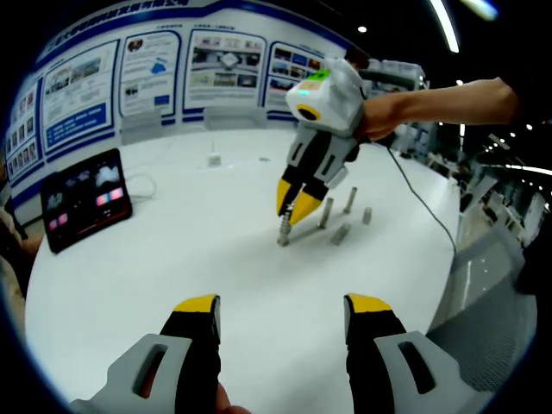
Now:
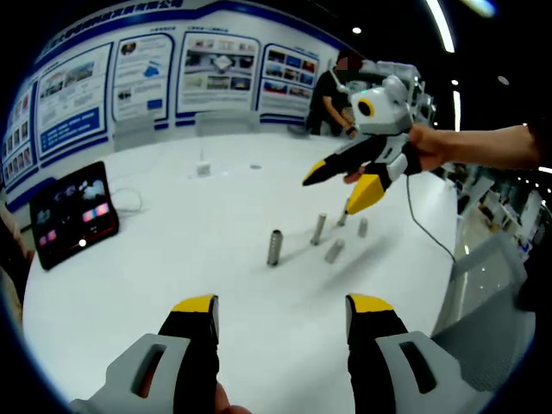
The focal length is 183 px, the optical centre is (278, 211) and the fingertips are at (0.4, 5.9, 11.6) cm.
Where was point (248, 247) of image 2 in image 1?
[255, 233]
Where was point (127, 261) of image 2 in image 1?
[139, 244]
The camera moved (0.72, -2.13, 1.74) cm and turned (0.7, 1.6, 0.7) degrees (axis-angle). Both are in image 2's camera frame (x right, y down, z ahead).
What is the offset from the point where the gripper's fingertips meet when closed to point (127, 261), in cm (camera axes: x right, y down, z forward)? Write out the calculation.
Match in image 1: (139, 244)
Lens distortion: too large to triangulate
Estimated depth ≈ 19.7 cm
Right of the camera ≈ -22.8 cm
Down from the camera ≈ 7.6 cm
From the fingertips = (right, down, depth) − fingertips = (-22.8, 7.6, 19.7) − (0.4, 5.9, 11.6) = (-23.2, 1.7, 8.1) cm
Between the fingers? no
